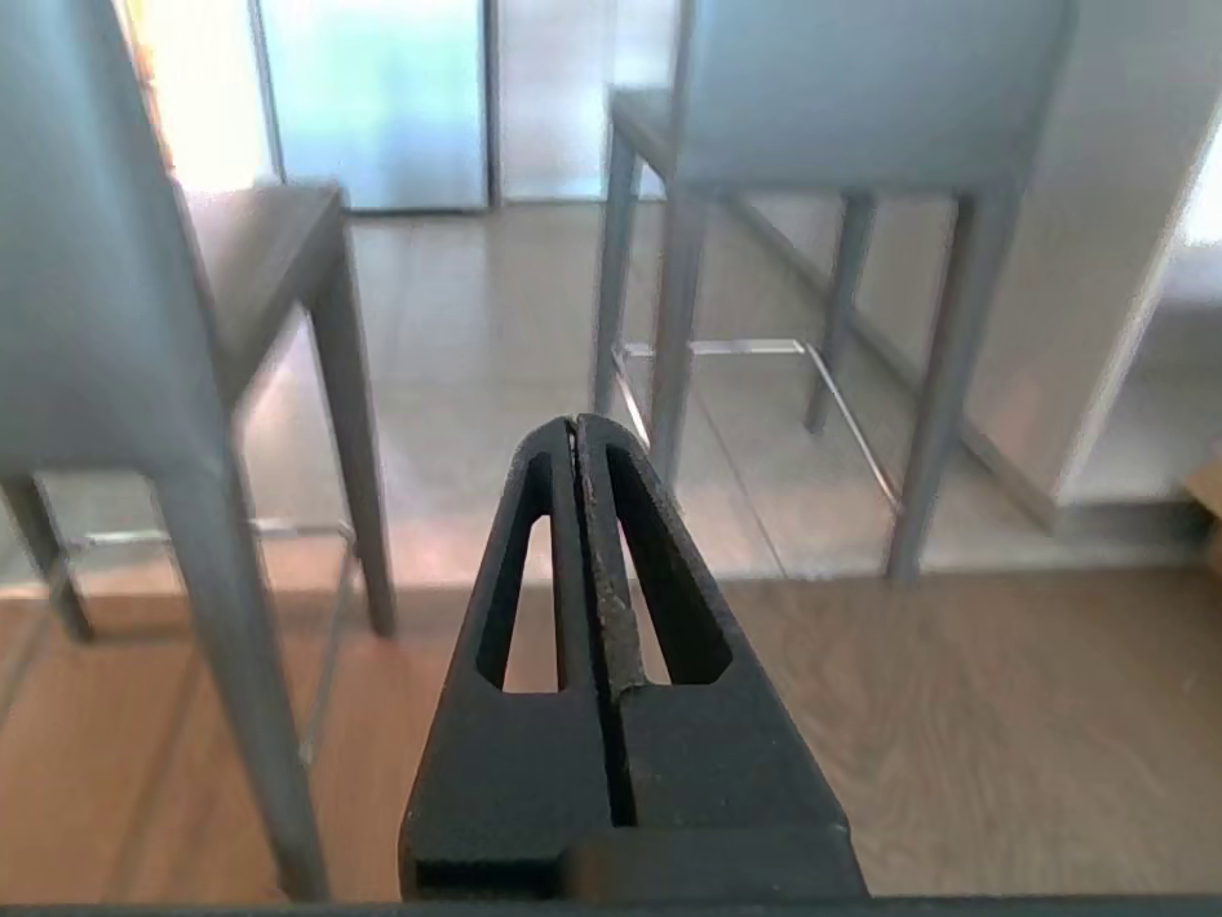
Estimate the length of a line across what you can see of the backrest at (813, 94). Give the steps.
True size ~ 37.6 cm
Endpoints: (673, 94), (1048, 94)
Size in the image = 1048 - 673 = 375 px
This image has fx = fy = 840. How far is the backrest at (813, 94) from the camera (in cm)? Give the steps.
Depth = focal length * true size / size in the image = 840 * 37.6 / 375 = 84.2 cm
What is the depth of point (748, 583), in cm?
119.3
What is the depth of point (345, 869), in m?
0.84
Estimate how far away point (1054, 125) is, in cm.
113.9
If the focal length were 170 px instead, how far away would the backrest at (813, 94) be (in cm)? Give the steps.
Depth = focal length * true size / size in the image = 170 * 37.6 / 375 = 17.0 cm
